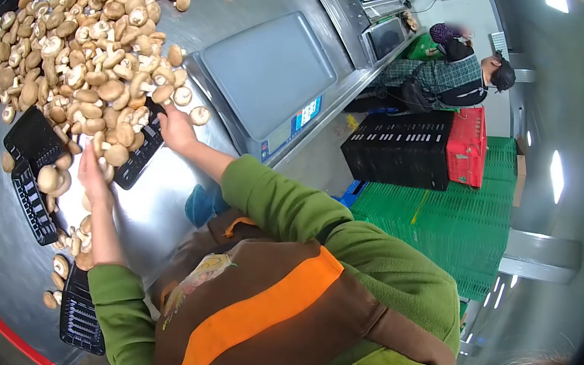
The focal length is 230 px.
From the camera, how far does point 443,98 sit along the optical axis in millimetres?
1039

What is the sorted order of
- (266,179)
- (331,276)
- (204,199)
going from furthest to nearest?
(204,199) > (266,179) > (331,276)

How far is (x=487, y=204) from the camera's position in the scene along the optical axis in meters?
1.226

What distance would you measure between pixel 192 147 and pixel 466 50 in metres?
1.370

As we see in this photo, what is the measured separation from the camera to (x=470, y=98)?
3.079 ft

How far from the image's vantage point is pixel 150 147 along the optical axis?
42.9 centimetres

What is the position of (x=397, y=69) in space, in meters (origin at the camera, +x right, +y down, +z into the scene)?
(0.663, -0.682, 1.179)

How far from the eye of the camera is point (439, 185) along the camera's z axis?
152.0 cm

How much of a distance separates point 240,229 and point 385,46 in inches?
48.63

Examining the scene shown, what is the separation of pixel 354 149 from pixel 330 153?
0.215 meters

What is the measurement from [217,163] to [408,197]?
166.2cm

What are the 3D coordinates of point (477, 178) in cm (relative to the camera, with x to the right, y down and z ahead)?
(133.4, -0.1, 123.8)

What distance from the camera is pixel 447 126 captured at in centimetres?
140.4

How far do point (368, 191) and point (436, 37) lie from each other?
1.364 metres

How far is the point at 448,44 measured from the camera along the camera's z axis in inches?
34.15

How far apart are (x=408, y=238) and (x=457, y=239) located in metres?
0.398

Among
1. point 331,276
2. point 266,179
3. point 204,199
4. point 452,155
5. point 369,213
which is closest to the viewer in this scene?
point 331,276

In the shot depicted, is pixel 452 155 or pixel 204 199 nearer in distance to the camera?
pixel 204 199

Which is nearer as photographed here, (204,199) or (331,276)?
(331,276)

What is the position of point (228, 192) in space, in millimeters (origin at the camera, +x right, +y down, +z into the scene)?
(-110, 18, 391)

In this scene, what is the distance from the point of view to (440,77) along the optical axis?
37.48 inches

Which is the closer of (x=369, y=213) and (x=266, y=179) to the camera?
(x=266, y=179)

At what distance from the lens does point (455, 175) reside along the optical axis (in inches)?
56.44
